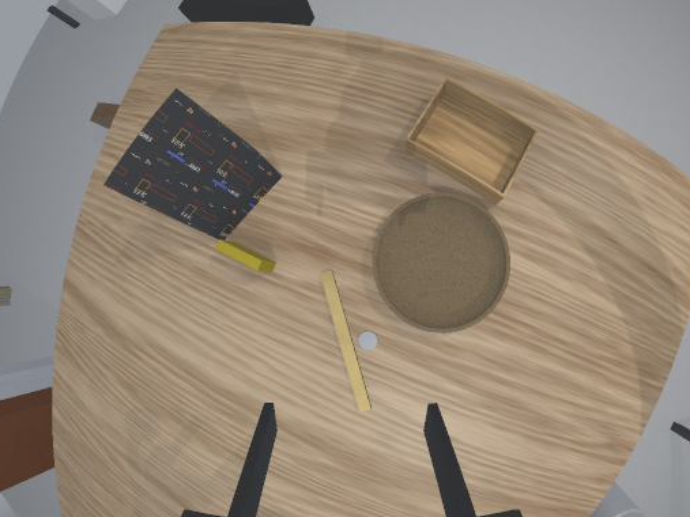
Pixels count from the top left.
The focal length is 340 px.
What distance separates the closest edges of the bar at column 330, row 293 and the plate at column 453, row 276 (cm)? about 4 cm
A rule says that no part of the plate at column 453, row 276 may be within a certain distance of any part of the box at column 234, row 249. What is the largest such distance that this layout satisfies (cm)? about 10 cm
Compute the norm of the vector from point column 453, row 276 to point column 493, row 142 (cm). about 15 cm
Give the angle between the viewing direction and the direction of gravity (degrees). about 12 degrees
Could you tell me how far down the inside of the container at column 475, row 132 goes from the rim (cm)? about 3 cm
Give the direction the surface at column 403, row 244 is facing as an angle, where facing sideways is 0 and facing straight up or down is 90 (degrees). about 89 degrees
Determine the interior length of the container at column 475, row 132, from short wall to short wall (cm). about 10 cm
